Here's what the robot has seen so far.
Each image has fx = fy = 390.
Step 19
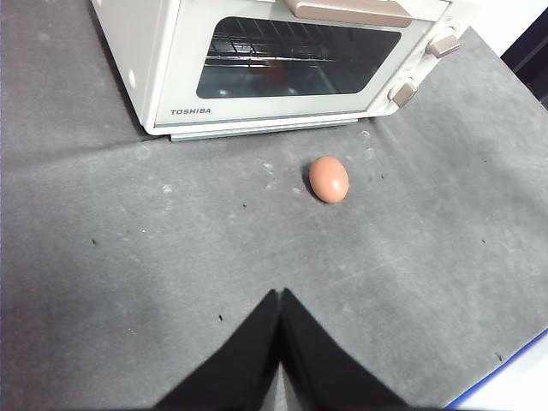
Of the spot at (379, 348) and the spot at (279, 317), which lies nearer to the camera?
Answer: the spot at (279, 317)
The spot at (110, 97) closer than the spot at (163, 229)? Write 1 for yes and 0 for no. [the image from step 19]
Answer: 0
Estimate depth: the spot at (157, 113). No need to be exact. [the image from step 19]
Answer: approximately 37 cm
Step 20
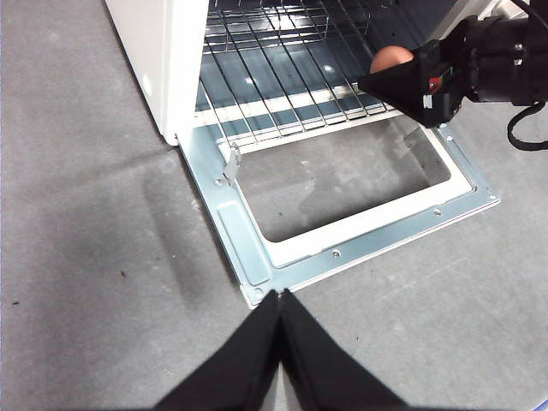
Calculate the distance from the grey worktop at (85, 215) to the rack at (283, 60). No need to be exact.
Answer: approximately 27 cm
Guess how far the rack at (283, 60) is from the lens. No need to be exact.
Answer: approximately 45 cm
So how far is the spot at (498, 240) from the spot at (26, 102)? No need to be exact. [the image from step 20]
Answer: approximately 51 cm
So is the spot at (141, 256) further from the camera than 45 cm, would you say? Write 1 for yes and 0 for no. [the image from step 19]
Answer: 0
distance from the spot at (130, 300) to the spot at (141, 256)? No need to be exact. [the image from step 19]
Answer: approximately 4 cm
